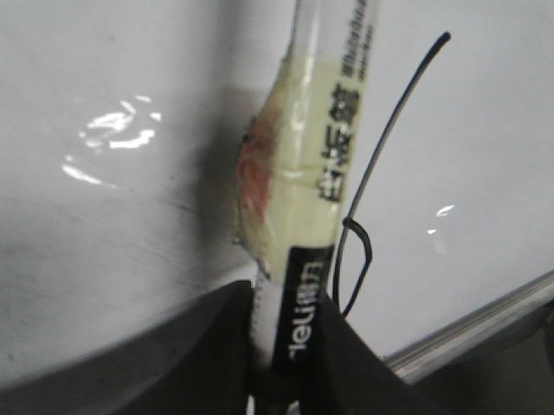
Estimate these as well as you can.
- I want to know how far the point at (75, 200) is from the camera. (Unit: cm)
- 9 cm
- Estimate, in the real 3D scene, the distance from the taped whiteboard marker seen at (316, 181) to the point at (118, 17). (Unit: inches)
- 2 in
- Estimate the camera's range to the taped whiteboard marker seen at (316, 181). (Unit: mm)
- 79 mm
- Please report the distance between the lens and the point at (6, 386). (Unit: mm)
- 102 mm
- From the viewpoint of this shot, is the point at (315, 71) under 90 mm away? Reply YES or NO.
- YES
